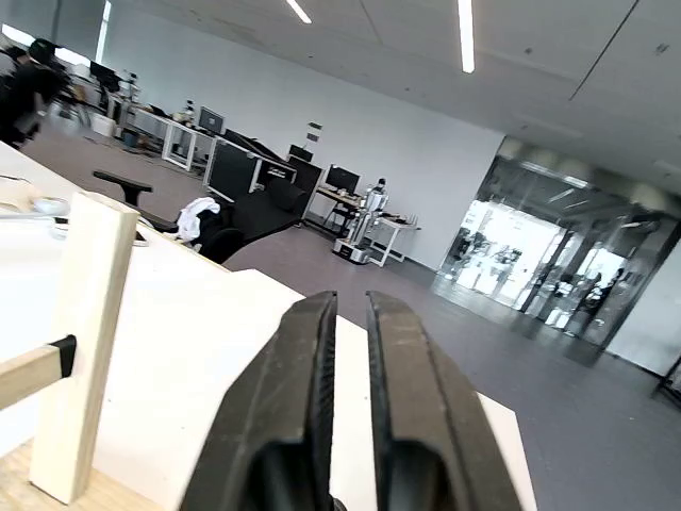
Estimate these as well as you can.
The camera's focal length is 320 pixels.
Question: For this photo, is the spot at [7, 371] or the spot at [27, 209] closer to the camera? Reply in plain English.
Answer: I'd say the spot at [7, 371].

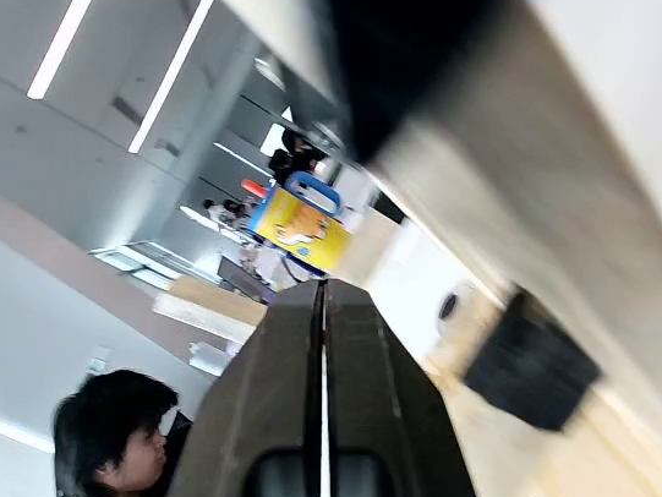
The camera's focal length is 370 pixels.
Question: For this photo, is the spot at [525, 495] or the spot at [70, 491] closer to the camera? Reply in plain English.
Answer: I'd say the spot at [525, 495].

